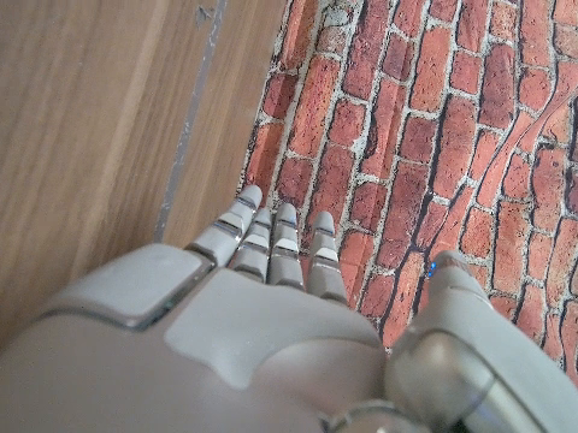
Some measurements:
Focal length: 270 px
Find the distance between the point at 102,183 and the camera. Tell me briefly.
The camera is 6.3 inches from the point at 102,183.
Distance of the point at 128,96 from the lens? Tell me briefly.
That's 6.4 inches.
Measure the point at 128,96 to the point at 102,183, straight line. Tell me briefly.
The distance is about 1.9 inches.
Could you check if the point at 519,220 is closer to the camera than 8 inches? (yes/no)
No.
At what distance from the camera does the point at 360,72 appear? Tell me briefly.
Looks like 20.3 inches.
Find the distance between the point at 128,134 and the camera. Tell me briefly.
I'd estimate 6.7 inches.
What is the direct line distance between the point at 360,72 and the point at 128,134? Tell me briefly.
It's about 18.5 inches.
